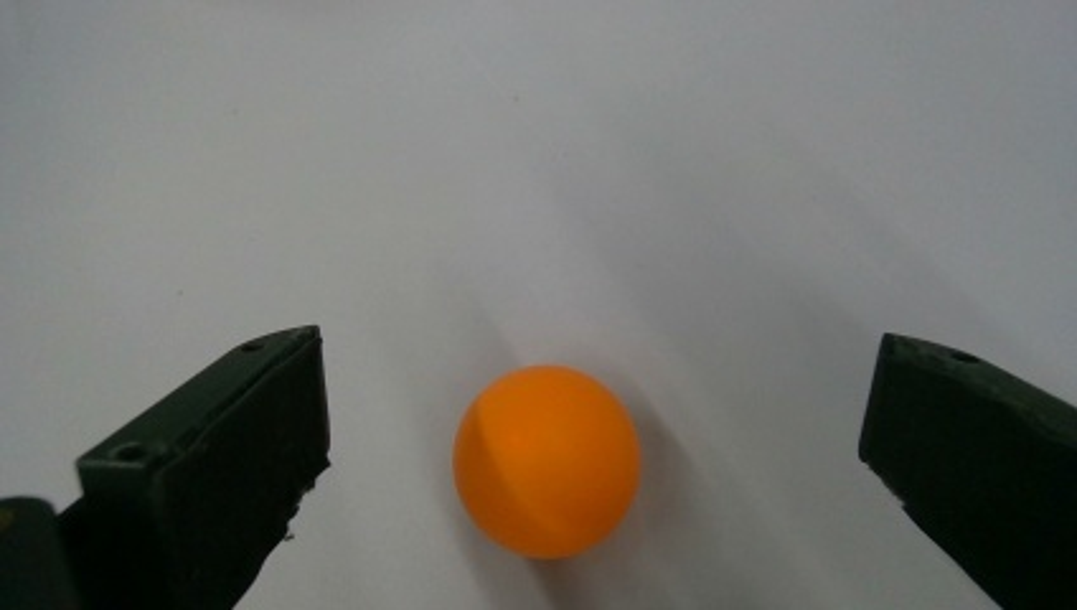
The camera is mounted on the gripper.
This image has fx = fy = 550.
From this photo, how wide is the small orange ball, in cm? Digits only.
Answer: 3.9
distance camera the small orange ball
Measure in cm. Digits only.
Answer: 10.9
